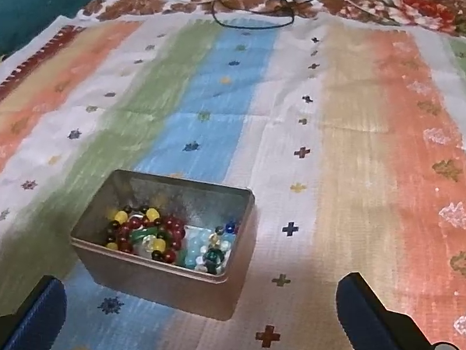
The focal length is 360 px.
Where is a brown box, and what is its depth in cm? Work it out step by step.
Position in the image: (206, 205)
Edges: (146, 299), (179, 178)
Size in pixels = sqrt((179 - 146)^2 + (299 - 178)^2) = 125 px
Physical size ≈ 11.2 cm
Distance = focal length * physical size / size in pixels = 360 * 11.2 / 125 = 32.3 cm
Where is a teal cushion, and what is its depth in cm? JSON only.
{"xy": [2, 21], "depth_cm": 77.7}
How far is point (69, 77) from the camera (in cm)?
66.5
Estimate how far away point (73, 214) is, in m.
0.388
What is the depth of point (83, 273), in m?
0.333
